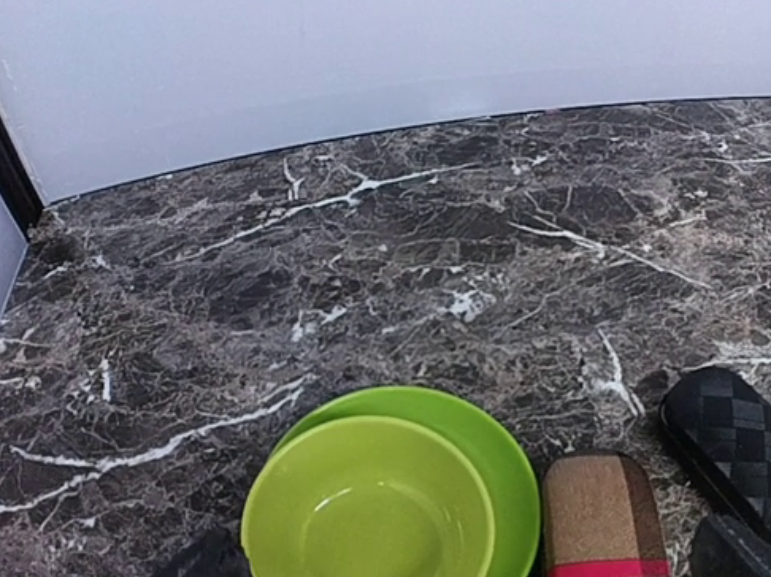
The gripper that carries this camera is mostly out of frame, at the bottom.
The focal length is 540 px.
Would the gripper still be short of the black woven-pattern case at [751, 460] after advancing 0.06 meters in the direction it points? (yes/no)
yes
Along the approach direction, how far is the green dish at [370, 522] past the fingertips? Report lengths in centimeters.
Around 11.7 centimeters to go.
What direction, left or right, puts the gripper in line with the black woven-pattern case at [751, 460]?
That's right.
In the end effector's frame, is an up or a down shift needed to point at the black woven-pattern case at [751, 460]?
Move the gripper down.
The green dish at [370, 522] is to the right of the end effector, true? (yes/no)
no
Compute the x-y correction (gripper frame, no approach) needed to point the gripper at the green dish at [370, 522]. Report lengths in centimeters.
Shift 4.9 centimeters to the left and 13.1 centimeters down.
